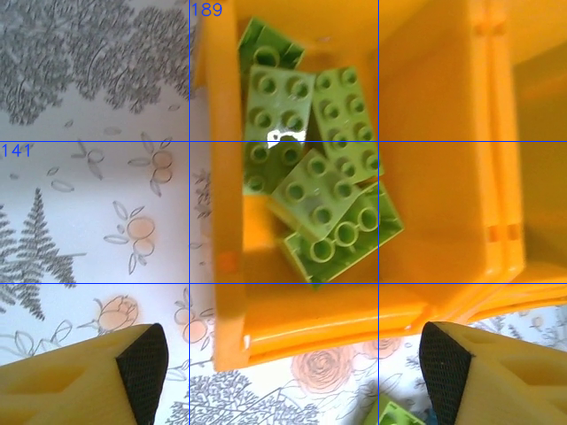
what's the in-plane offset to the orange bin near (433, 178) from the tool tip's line right: 0.072m, then up: 0.012m
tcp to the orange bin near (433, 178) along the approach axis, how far 0.093m
